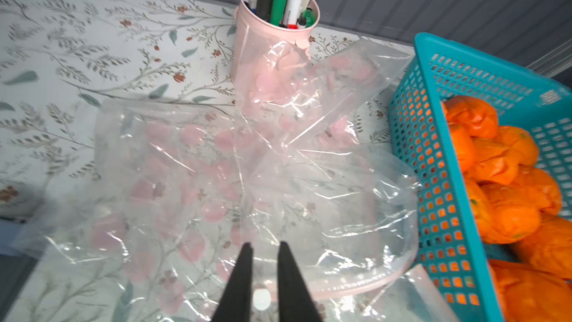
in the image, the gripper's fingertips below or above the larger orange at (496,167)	Below.
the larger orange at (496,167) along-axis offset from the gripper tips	16.7 centimeters.
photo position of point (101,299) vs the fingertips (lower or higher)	Lower.
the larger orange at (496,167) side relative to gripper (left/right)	Right.
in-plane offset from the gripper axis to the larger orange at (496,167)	30.1 centimeters right / 7.9 centimeters down.
